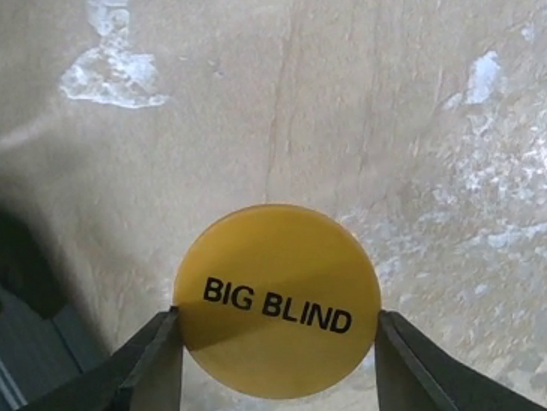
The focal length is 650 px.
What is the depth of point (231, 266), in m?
0.14
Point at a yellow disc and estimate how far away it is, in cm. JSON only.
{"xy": [277, 293], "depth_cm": 14.5}
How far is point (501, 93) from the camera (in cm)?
19.7
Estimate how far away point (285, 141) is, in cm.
20.5
